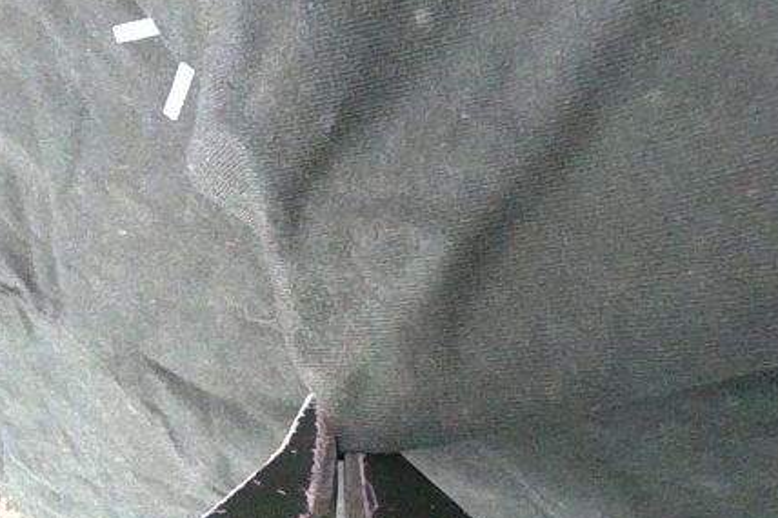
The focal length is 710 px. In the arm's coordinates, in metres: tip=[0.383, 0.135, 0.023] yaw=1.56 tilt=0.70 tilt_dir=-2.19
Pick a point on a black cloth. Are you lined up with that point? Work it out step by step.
Black cloth: at (537, 175)
Going straight down, the gripper lands at: (378, 379)
Gap right in the image ≈ 0.035 m
Gap up in the image ≈ 0.055 m
Image right, in the arm's axes = (cos(yaw), sin(yaw)) = (cos(1.56), sin(1.56)) = (0.011, 1.000)
Image up, in the arm's axes = (-sin(yaw), cos(yaw)) = (-1.000, 0.011)
Move = gap right · image right + gap up · image up = 0.035 · (0.011, 1.000) + 0.055 · (-1.000, 0.011) = (-0.055, 0.036) m
Target = tip + move = (0.383, 0.135) + (-0.055, 0.036) = (0.328, 0.171) m
Distance to move = √((-0.055)² + 0.036²) = 0.066 m
Lined up (within 0.02 m)? 0.066 ≥ 0.02, so no
